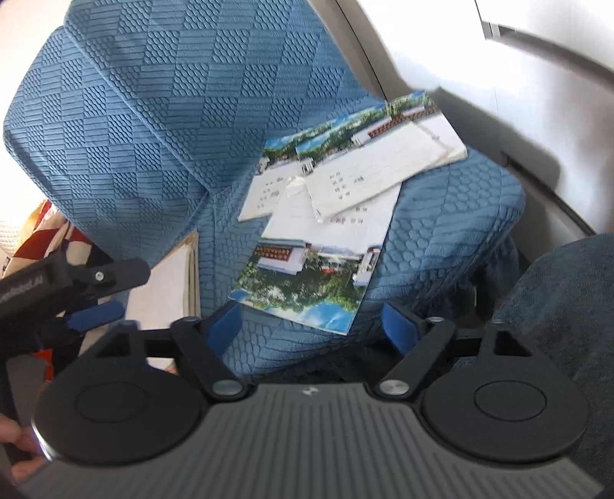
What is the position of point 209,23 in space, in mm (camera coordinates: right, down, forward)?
(-170, -358, 346)

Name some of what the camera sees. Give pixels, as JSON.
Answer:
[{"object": "dark blue-grey cushion", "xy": [564, 307]}]

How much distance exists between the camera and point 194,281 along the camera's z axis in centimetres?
37.7

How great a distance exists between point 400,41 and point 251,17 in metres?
0.258

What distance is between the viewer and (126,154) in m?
0.472

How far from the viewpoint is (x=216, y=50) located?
0.380 meters

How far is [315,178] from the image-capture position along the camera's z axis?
382 mm

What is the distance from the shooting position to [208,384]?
0.057 meters

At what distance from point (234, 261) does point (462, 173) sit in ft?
1.025

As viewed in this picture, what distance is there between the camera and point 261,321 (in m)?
0.304

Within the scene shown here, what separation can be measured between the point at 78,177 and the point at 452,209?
706 mm

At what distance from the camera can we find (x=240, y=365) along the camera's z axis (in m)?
0.281

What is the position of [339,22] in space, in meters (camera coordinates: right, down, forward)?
(0.059, -0.475, 0.487)

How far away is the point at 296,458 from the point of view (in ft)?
0.123

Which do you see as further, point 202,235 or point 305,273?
point 202,235

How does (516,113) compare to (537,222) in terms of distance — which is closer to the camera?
(516,113)

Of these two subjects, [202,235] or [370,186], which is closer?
[370,186]

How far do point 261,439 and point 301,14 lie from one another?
1.726 ft
